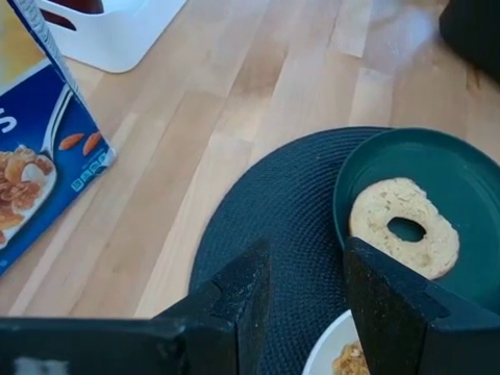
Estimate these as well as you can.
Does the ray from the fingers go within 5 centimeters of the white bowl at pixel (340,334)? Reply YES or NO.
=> NO
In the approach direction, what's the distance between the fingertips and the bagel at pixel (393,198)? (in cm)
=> Something like 20.7 centimeters.
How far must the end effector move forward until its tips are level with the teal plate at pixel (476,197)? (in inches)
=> 9.0 inches ahead.
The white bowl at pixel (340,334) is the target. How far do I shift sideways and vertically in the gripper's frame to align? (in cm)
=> The sideways and vertical offset from the gripper's axis to the white bowl at pixel (340,334) is 3.6 centimeters to the right and 12.3 centimeters down.
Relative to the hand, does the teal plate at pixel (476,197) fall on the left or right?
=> Looks like right.
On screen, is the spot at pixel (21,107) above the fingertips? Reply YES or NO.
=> YES.
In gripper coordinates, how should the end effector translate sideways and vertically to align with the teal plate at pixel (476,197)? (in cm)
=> Move 19.7 centimeters to the right and 6.9 centimeters down.
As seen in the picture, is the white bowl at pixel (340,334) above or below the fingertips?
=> The white bowl at pixel (340,334) appears below the fingertips in the picture.
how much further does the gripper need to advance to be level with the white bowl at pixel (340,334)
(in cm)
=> The white bowl at pixel (340,334): 9.4 centimeters.
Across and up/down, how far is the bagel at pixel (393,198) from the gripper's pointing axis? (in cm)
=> The sideways and vertical offset from the gripper's axis to the bagel at pixel (393,198) is 10.3 centimeters to the right and 6.2 centimeters down.
